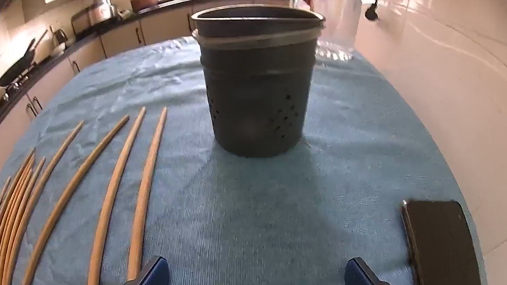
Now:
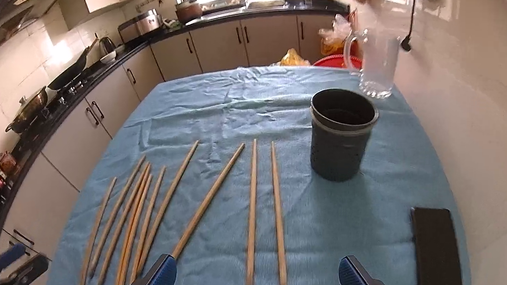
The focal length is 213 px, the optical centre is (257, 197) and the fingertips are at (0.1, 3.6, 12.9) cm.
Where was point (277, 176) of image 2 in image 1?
[154, 155]
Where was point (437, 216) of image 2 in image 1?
[444, 210]
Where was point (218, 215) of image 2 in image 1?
[69, 224]
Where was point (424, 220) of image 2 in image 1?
[423, 218]
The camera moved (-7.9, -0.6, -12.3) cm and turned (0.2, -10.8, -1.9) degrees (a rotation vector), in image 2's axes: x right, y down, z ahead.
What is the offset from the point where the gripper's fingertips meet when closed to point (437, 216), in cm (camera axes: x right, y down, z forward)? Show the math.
Match in image 1: (444, 210)
Lens distortion: too large to triangulate
Depth ≈ 21.1 cm
Right of the camera ≈ 24.7 cm
Down from the camera ≈ 2.6 cm
Offset = (right, down, depth) - fingertips = (24.7, 2.6, 21.1) - (0.1, 3.6, 12.9) = (24.6, -1.0, 8.2) cm
Between the fingers? no
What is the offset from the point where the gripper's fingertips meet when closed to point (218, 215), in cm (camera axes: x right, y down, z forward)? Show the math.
Match in image 1: (69, 224)
Lens distortion: too large to triangulate
Depth ≈ 27.2 cm
Right of the camera = (x - centre x) × depth / focal length = (218 - 257) × 27.2 / 213 = -5.0 cm
Down from the camera = (y - centre y) × depth / focal length = (215 - 197) × 27.2 / 213 = 2.3 cm
Offset = (right, down, depth) - fingertips = (-5.0, 2.3, 27.2) - (0.1, 3.6, 12.9) = (-5.1, -1.3, 14.3) cm
Between the fingers? no
